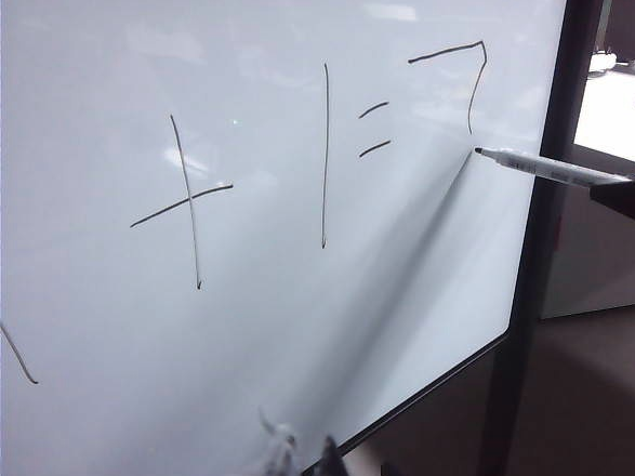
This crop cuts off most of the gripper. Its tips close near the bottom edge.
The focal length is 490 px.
distance gripper fingertips→the whiteboard @ (157, 368)? Roughly 248 millimeters.
Euclidean distance, fingertips → the pen @ (558, 171)? Close to 349 millimeters.
